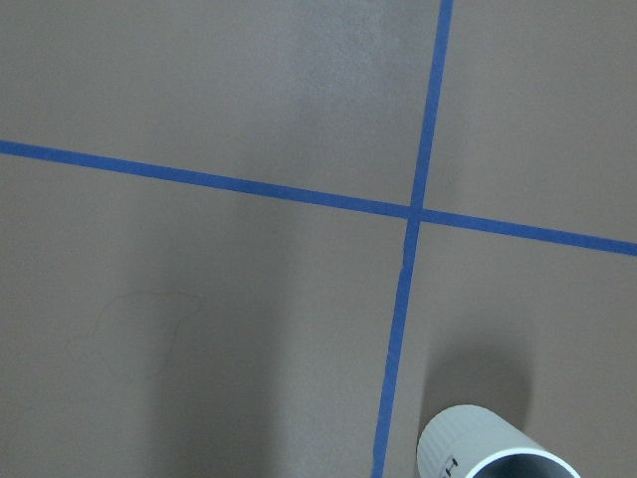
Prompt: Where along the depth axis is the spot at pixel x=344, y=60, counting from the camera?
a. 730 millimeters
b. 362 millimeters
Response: b

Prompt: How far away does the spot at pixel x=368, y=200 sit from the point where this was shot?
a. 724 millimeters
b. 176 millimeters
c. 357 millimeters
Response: c

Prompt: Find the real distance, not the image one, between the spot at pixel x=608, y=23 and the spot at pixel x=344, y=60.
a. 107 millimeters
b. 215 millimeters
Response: b

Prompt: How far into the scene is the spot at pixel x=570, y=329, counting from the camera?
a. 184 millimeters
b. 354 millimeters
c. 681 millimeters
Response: b

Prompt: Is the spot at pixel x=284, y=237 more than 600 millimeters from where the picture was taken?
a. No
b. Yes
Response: a

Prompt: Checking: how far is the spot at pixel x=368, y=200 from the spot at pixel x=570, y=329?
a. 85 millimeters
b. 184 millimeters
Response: b

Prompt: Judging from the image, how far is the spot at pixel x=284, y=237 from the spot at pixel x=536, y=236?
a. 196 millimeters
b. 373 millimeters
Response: a

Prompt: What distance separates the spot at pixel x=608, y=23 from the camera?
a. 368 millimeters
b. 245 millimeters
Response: a

